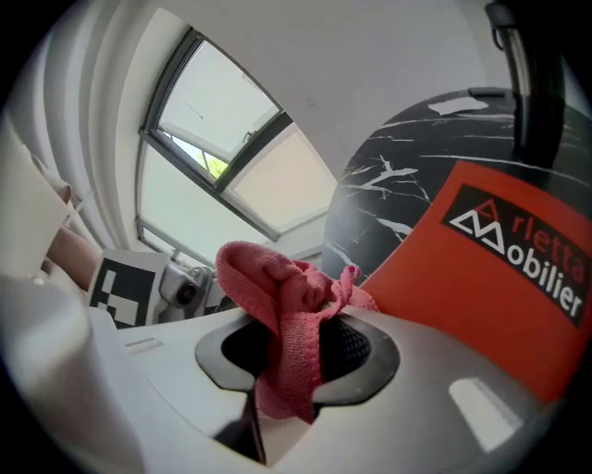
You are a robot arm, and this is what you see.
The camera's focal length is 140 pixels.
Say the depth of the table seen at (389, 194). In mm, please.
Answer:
171 millimeters
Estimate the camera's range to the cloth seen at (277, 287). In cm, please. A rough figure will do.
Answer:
9 centimeters
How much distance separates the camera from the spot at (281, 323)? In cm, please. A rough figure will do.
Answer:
8 centimeters
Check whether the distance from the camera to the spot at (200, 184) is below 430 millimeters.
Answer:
no
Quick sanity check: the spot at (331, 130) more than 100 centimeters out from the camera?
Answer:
no
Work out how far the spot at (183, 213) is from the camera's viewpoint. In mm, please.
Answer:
1344 millimeters
